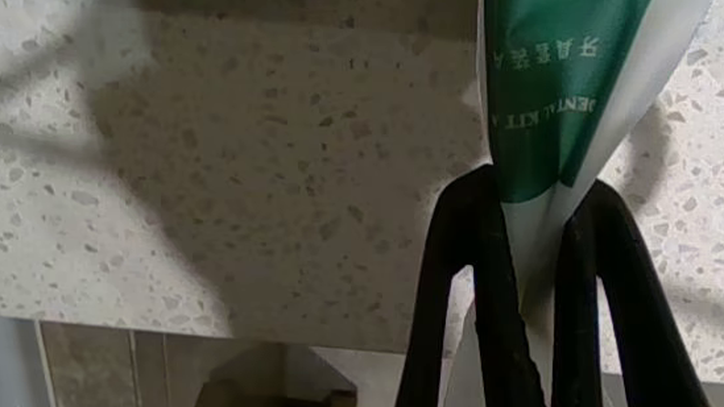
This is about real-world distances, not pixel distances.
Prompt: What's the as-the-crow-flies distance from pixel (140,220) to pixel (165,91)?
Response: ~4 centimeters

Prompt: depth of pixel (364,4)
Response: ~21 centimeters

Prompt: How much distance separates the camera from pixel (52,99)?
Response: ~23 centimeters

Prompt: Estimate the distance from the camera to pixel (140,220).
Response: ~25 centimeters

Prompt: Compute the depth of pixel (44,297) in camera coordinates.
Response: ~26 centimeters

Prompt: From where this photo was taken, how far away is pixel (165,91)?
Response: ~22 centimeters

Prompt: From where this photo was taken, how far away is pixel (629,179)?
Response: ~22 centimeters

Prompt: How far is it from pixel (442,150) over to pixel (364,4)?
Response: ~4 centimeters

